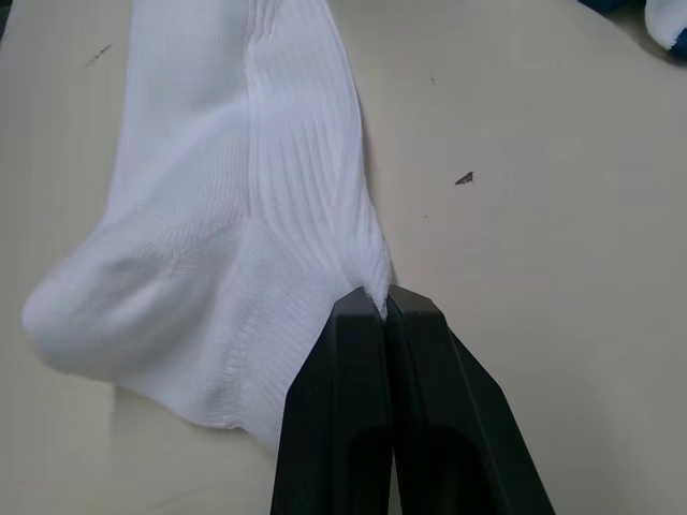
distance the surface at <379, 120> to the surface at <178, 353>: 0.09 meters
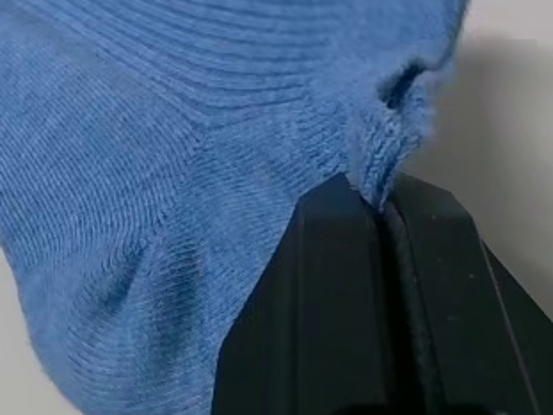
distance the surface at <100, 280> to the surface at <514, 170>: 0.08 meters
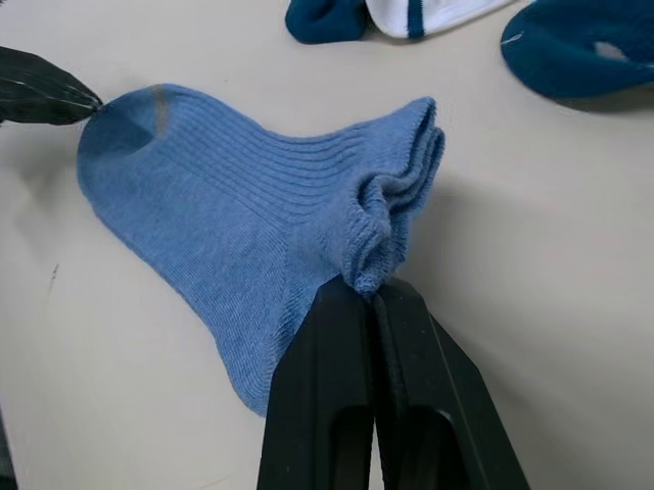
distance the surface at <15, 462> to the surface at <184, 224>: 0.11 meters
